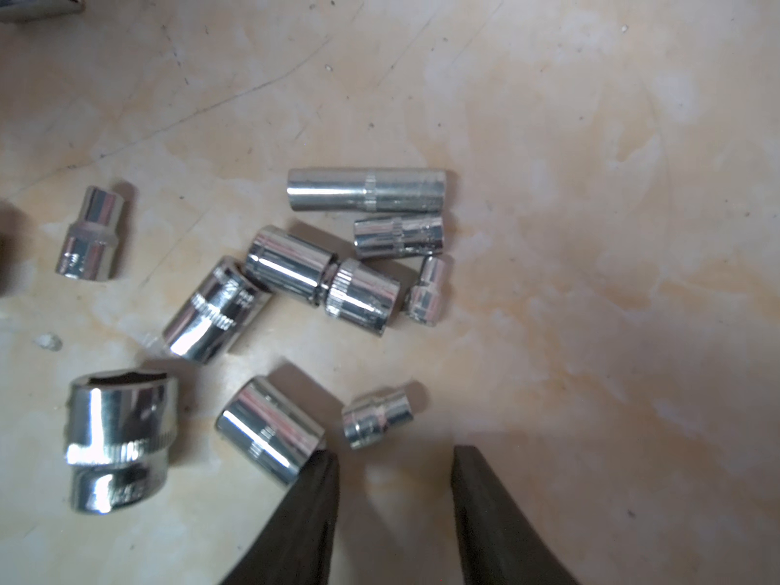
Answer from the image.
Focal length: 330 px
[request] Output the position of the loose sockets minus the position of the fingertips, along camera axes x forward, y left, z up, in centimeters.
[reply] (-0.3, 2.0, 5.3)
